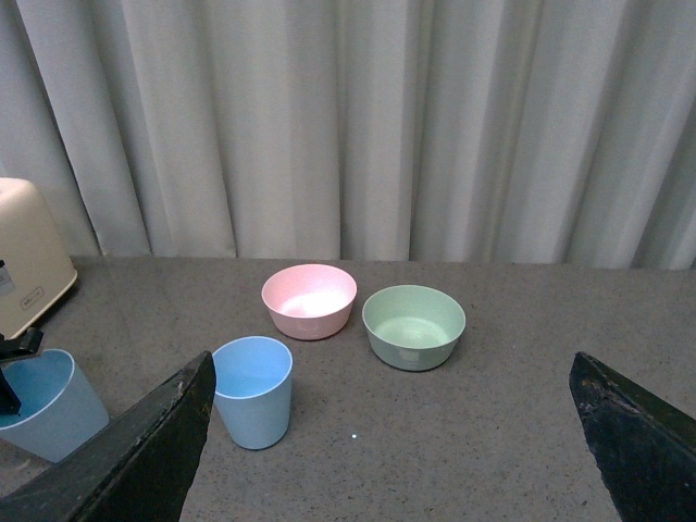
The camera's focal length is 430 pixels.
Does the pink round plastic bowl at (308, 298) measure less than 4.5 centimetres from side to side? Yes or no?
no
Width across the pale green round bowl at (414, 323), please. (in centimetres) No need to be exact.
approx. 11 centimetres
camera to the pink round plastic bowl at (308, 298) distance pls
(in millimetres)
approx. 602 millimetres
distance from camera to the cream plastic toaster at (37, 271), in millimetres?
approx. 550 millimetres
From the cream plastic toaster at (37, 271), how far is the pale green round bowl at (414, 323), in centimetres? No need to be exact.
approx. 49 centimetres
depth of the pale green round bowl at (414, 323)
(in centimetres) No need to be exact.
approx. 55 centimetres
